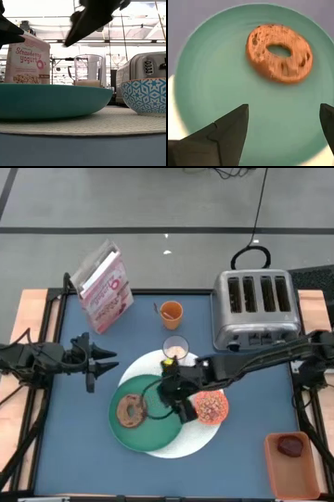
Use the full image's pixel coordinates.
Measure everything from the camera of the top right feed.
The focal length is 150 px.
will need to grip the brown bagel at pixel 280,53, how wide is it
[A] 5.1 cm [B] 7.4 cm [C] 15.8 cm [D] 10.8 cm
[D] 10.8 cm

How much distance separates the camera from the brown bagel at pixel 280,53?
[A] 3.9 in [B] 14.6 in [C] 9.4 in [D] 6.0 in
[C] 9.4 in

